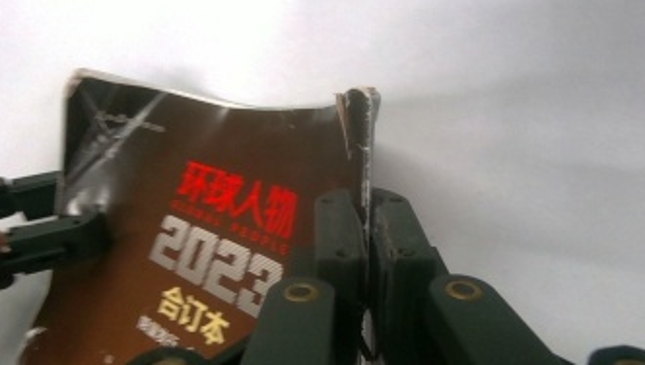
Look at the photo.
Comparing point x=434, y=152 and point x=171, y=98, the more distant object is point x=171, y=98.
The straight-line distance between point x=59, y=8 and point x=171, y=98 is 21 centimeters.
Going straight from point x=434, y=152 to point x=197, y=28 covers 16 centimeters.
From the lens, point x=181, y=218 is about 19 centimeters away.
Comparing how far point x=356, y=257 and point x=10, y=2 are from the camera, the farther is point x=10, y=2.
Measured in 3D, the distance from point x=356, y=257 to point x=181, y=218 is 13 centimeters.
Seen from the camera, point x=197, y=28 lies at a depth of 24 centimeters.
